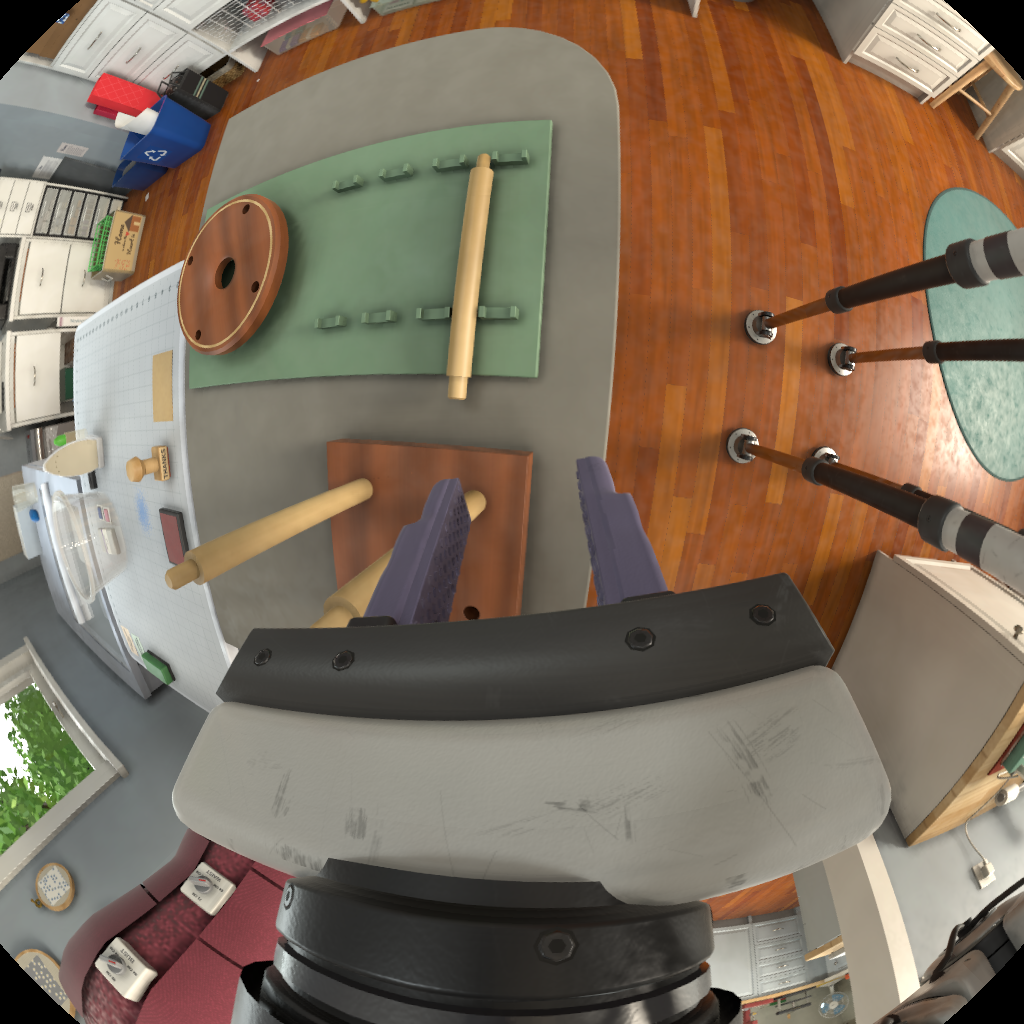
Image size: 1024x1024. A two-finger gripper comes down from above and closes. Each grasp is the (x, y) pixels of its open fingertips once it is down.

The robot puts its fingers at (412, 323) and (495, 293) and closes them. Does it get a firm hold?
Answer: Yes

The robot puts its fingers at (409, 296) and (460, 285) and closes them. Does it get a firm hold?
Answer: No

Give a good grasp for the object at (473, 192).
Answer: [[448, 275], [499, 262]]

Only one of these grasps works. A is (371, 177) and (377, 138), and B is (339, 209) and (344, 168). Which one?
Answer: B

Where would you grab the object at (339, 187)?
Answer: [[329, 195], [372, 178]]

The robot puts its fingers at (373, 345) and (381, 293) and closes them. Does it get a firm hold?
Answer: Yes

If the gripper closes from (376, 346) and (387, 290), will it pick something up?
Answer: Yes

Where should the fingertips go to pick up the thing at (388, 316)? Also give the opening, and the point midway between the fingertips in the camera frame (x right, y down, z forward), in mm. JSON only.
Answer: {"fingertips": [[381, 335], [382, 302]], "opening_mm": 32, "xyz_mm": [-123, -182, 338]}

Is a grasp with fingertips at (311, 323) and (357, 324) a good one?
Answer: Yes

